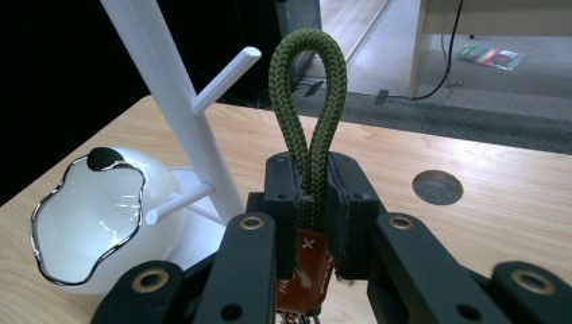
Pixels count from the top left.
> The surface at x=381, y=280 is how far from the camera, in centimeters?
About 7.0cm.
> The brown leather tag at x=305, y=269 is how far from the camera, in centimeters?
About 9.3cm.
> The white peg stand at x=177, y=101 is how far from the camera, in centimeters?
About 14.4cm.
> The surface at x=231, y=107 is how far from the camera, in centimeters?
About 50.5cm.
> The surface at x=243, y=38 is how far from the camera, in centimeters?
About 139.6cm.
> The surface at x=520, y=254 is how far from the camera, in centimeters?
About 25.1cm.
